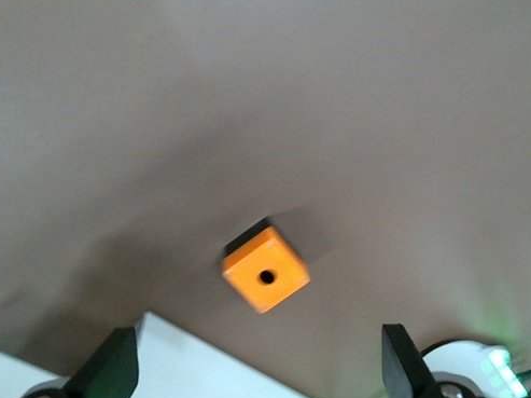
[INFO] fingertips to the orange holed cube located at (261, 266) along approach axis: 32.3 cm
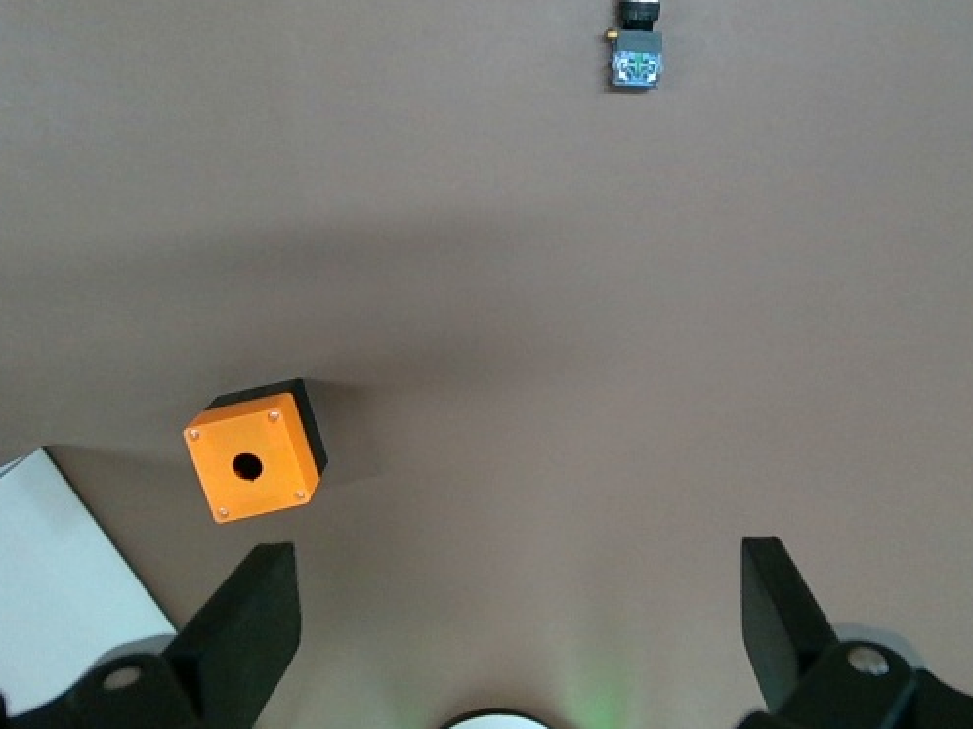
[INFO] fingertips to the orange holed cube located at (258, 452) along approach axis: 37.2 cm
